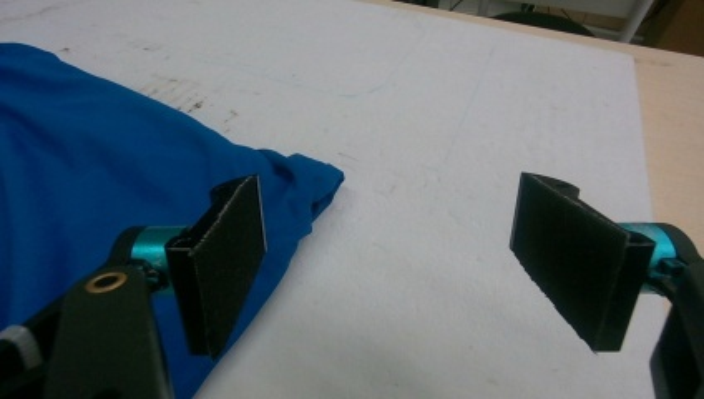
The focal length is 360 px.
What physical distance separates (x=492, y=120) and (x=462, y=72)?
73 millimetres

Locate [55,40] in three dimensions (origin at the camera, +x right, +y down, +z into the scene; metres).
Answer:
(-0.294, -0.157, 0.357)

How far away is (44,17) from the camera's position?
39.6 cm

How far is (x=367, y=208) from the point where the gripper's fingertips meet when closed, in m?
0.096

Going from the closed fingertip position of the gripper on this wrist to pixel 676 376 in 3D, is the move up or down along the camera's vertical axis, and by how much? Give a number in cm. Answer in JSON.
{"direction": "down", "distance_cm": 2.3}

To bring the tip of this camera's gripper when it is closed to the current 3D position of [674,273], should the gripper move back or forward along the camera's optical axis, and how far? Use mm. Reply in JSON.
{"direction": "back", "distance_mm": 43}

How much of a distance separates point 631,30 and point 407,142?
1.735 m

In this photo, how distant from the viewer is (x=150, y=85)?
11.74 inches

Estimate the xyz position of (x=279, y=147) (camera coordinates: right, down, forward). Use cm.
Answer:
(-4.8, -3.5, 24.4)

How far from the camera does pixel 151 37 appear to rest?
0.363 m

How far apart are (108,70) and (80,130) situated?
0.121 meters

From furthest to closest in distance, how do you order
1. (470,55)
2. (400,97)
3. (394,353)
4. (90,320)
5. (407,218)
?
1. (470,55)
2. (400,97)
3. (407,218)
4. (394,353)
5. (90,320)

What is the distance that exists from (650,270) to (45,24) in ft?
1.762

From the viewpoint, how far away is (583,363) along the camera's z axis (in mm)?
151

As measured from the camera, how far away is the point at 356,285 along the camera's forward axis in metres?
0.175

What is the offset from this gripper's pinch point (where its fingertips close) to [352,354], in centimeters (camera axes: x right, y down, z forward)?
(-0.8, 5.9, 4.0)

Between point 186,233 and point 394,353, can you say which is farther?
point 394,353

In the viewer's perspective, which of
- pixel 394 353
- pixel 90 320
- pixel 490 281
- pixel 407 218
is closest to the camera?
pixel 90 320

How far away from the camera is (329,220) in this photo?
202mm

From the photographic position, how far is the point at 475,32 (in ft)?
1.245

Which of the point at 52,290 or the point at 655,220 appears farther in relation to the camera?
the point at 655,220

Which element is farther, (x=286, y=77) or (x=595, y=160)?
(x=286, y=77)

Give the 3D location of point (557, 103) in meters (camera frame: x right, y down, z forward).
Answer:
(0.164, -0.076, 0.287)

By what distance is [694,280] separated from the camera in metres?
0.063

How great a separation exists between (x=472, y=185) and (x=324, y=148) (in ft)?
0.323

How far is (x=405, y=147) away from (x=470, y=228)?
0.075 metres

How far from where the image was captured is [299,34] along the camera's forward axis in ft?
1.215
